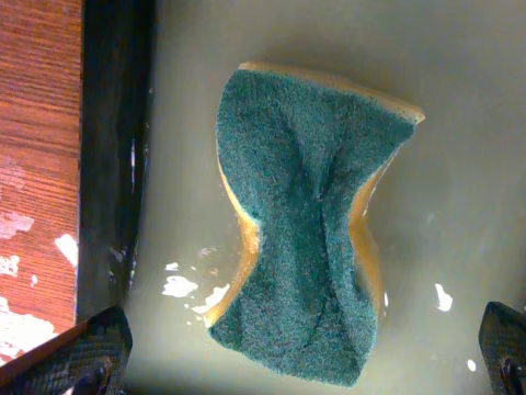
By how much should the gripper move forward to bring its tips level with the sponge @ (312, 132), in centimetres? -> 4.5 centimeters
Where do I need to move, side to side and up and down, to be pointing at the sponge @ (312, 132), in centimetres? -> Right 0.1 centimeters and up 4.0 centimeters
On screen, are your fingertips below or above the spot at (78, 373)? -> Above
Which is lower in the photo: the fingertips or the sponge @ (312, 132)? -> The fingertips
